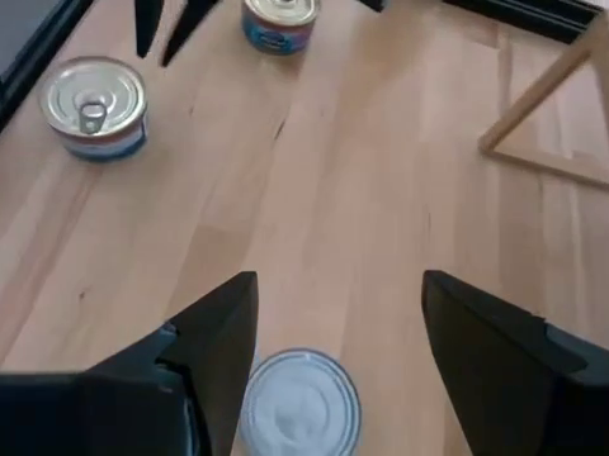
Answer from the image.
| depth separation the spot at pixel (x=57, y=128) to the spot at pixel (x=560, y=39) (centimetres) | 25 |
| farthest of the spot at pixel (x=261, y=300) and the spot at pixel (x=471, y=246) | spot at pixel (x=471, y=246) |
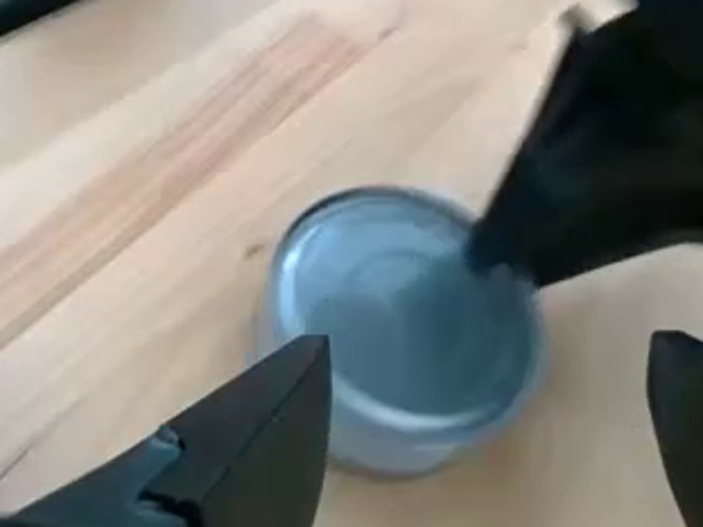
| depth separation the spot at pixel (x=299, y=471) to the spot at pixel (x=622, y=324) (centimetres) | 19 |
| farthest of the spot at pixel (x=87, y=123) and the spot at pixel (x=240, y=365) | spot at pixel (x=87, y=123) |
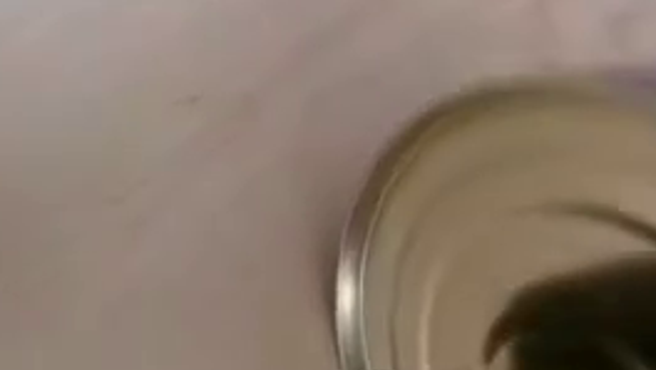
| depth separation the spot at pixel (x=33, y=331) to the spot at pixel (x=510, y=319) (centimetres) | 3 |
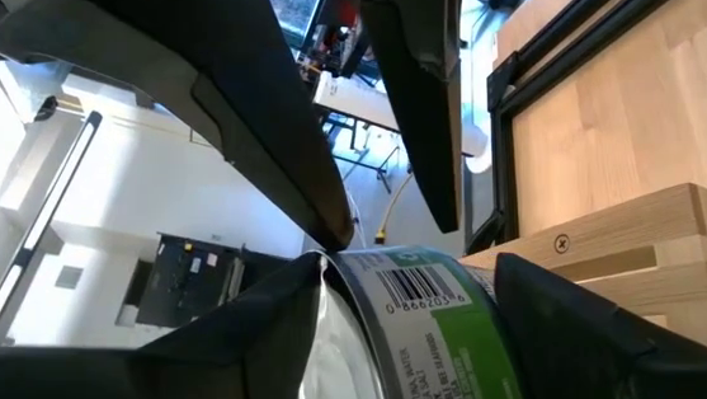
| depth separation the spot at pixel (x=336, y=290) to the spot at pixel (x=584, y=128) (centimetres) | 31 |
